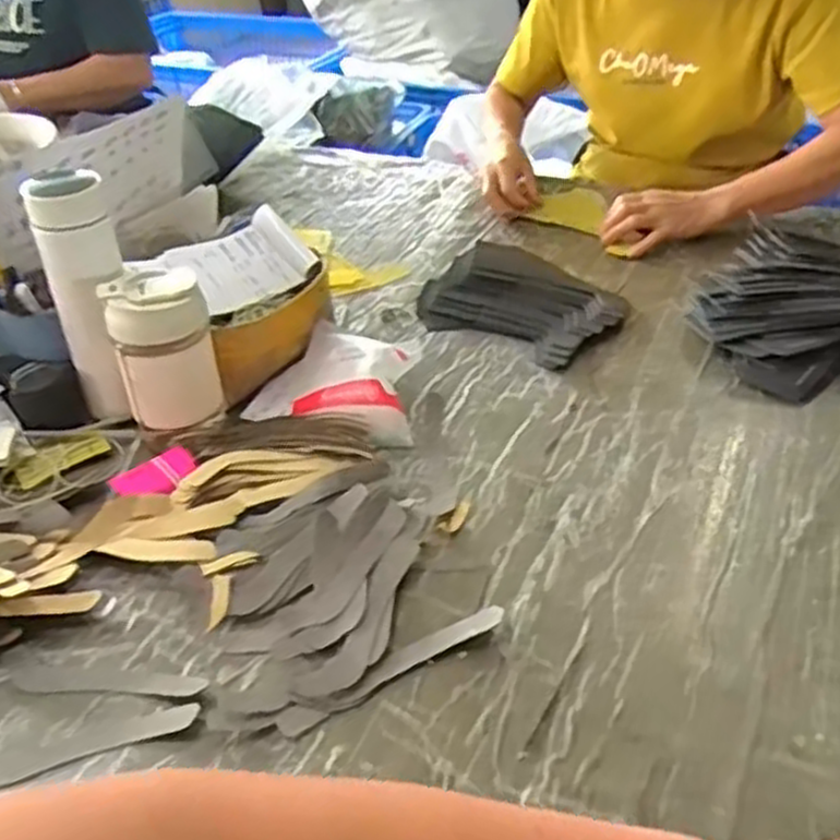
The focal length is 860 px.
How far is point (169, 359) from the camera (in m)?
0.73
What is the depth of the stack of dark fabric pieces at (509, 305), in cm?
95.9
